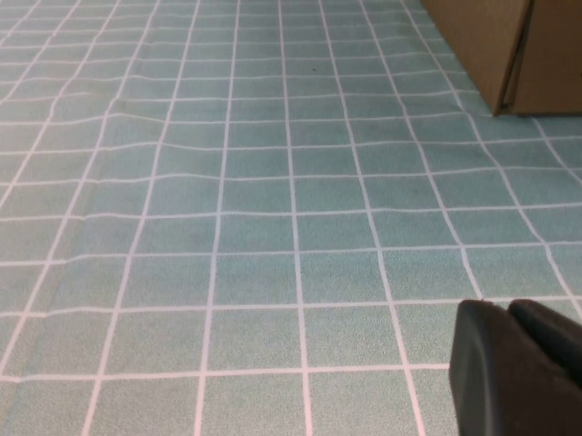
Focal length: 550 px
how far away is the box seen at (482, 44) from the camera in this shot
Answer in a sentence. The box seen at (482, 44) has a depth from the camera of 0.442 m.
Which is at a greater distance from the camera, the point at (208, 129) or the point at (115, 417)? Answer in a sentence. Comparing the point at (208, 129) with the point at (115, 417), the object at greater depth is the point at (208, 129).
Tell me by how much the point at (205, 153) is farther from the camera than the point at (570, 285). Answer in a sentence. Compared with the point at (570, 285), the point at (205, 153) is farther from the lens by 0.097 m.
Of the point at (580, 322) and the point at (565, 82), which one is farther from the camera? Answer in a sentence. Of the point at (565, 82) and the point at (580, 322), the more remote from the camera is the point at (565, 82).
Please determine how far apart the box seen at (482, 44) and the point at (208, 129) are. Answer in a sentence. The Euclidean distance from the box seen at (482, 44) to the point at (208, 129) measures 0.228 m.
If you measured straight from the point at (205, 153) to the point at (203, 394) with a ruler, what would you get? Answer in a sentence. From the point at (205, 153) to the point at (203, 394) it is 0.192 m.
